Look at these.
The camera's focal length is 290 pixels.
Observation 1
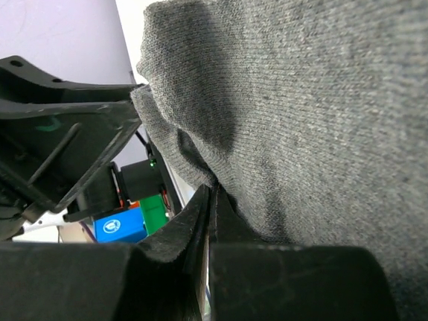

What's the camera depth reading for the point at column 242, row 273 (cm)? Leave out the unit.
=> 3.2
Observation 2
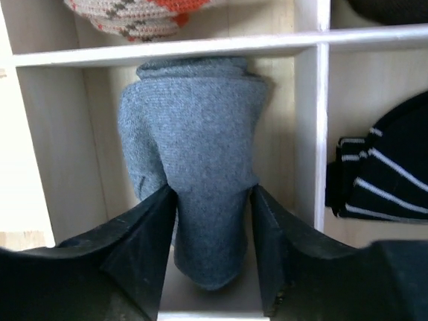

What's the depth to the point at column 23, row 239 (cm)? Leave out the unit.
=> 17.9
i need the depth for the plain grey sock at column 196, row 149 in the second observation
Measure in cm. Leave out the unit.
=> 11.8
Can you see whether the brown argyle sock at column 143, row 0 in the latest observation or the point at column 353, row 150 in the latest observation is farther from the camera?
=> point at column 353, row 150 in the latest observation
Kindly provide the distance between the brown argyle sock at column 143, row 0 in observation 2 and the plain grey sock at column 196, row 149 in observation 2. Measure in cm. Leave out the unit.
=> 5.6
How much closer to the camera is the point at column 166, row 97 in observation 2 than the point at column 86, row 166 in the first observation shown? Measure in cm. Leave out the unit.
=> 6.5
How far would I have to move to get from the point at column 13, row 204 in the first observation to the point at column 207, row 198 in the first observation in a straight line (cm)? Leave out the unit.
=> 15.2
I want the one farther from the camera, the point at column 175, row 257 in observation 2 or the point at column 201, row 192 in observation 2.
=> point at column 175, row 257 in observation 2
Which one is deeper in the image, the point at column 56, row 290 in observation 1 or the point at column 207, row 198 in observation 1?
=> point at column 207, row 198 in observation 1
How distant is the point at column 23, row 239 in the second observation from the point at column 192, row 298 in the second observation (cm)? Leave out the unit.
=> 11.4
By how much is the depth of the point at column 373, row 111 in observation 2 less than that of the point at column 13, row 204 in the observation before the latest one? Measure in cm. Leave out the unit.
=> 6.1
